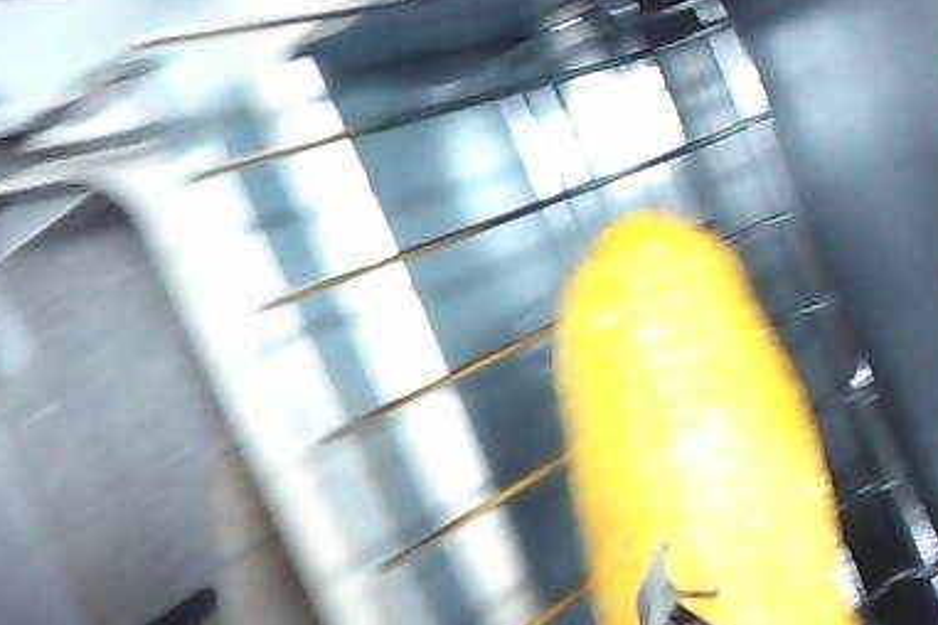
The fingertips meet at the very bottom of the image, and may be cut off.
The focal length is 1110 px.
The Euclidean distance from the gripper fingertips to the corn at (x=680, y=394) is 8.3 cm.
